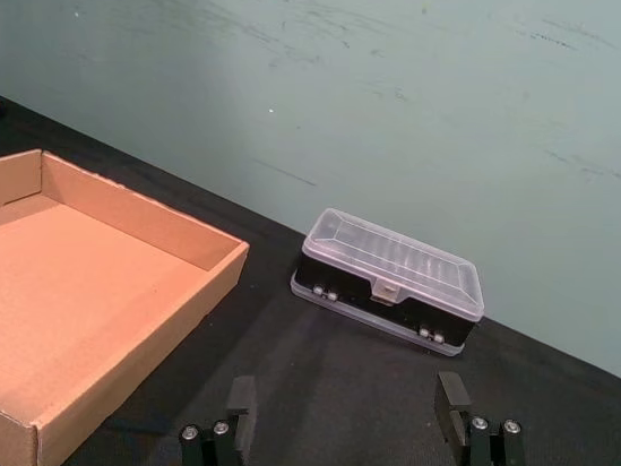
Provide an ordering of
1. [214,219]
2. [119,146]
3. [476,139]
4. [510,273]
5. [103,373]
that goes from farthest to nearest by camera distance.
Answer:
1. [119,146]
2. [510,273]
3. [476,139]
4. [214,219]
5. [103,373]

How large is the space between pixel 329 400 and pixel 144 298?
0.148 metres

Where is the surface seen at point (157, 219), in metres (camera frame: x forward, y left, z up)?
(0.365, 0.125, 0.011)

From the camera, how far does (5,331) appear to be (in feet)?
0.832

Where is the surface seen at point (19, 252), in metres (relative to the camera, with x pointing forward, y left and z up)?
(0.315, 0.207, -0.014)

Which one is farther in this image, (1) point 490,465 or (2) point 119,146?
(2) point 119,146

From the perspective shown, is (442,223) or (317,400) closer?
(317,400)

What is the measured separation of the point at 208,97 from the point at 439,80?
0.377 meters

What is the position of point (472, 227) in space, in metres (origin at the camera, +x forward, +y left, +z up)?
(0.676, -0.246, 0.008)

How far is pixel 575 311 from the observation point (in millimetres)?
665

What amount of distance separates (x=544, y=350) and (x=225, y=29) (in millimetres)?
630

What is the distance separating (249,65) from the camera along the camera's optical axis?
0.712 meters

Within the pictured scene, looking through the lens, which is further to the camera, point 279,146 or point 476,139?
point 279,146

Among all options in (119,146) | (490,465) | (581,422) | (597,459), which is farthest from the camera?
(119,146)

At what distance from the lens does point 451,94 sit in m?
0.624

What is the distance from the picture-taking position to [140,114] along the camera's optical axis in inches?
32.06

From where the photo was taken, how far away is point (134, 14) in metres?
0.751

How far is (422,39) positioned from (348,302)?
42.4 cm

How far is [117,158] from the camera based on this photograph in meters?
0.491

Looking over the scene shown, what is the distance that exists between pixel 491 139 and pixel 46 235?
0.555 metres

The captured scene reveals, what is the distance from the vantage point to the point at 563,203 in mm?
620

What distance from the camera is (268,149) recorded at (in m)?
0.751

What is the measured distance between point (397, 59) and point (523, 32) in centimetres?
16.3
